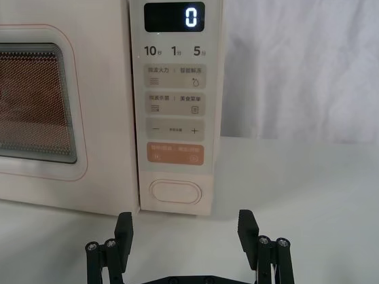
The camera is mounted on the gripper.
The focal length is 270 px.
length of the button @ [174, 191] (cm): 5.8
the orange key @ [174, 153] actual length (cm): 5.9
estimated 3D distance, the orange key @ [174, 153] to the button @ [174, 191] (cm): 4.6
